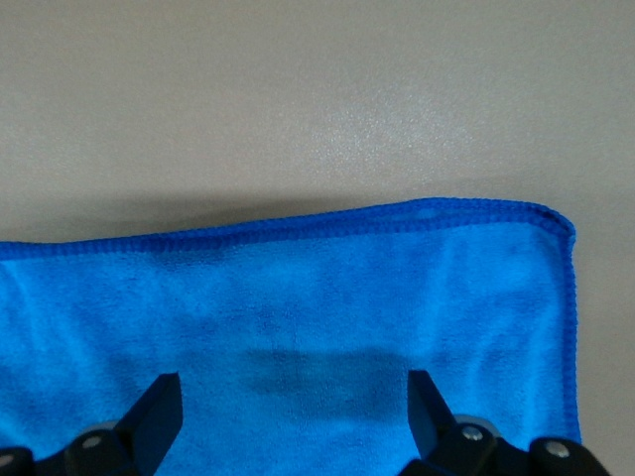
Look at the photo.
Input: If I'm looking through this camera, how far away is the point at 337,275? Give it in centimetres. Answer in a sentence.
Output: The point at 337,275 sits 16.6 cm from the camera.
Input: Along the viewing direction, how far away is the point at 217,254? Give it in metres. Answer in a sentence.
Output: The z-distance from the camera to the point at 217,254 is 0.167 m.
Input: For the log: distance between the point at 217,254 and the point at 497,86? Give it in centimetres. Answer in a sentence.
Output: The distance of the point at 217,254 from the point at 497,86 is about 13.7 cm.
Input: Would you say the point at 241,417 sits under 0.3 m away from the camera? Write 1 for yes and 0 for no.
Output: 1
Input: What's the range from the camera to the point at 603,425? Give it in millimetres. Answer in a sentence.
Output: In camera coordinates, the point at 603,425 has a depth of 178 mm.
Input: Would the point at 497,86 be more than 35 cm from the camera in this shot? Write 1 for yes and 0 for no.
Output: 0
